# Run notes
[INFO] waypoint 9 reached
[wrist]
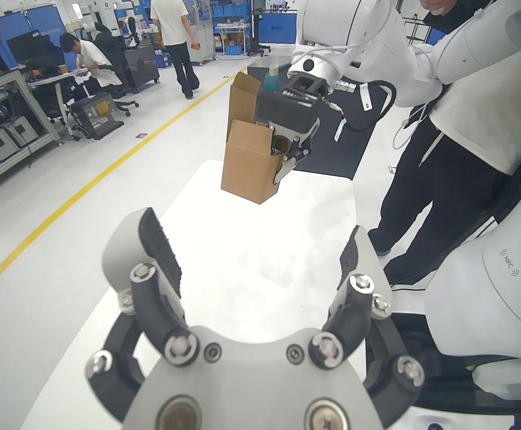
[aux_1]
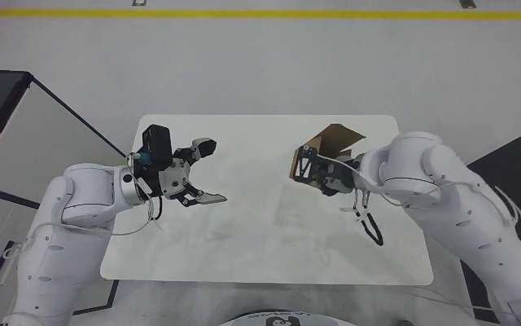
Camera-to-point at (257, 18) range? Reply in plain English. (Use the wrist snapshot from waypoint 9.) The z-distance from the camera to the point at (257, 18) is 5.51 m.
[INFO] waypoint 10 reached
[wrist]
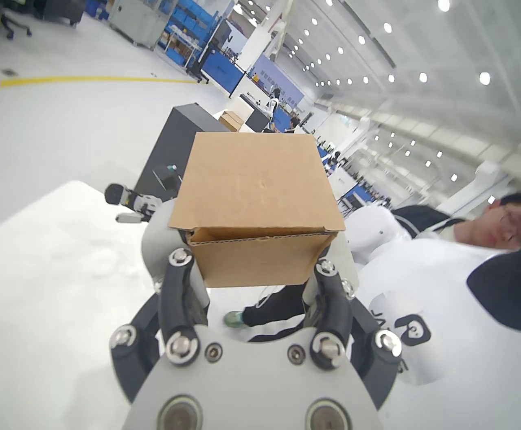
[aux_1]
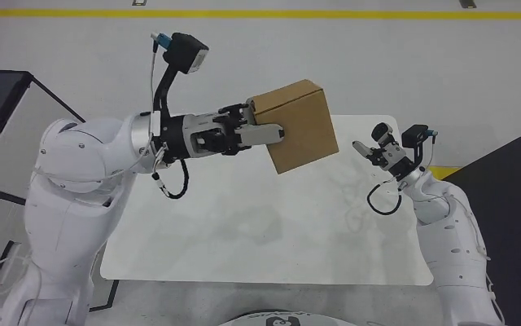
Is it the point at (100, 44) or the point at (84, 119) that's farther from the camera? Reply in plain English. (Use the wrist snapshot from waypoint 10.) Out of the point at (100, 44) and the point at (84, 119), the one further from the camera is the point at (100, 44).
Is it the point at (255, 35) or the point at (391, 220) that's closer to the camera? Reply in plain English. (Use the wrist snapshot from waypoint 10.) Measured from the camera, the closer of the point at (255, 35) and the point at (391, 220) is the point at (391, 220).
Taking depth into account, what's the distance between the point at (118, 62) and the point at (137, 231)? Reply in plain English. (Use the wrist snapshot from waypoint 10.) The distance separating the point at (118, 62) and the point at (137, 231) is roughly 4.21 m.
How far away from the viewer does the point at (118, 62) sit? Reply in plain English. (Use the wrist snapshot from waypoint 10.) The point at (118, 62) appears at a camera distance of 3.16 m.
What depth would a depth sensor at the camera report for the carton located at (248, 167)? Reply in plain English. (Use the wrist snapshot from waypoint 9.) In camera coordinates, the carton located at (248, 167) has a depth of 0.31 m.
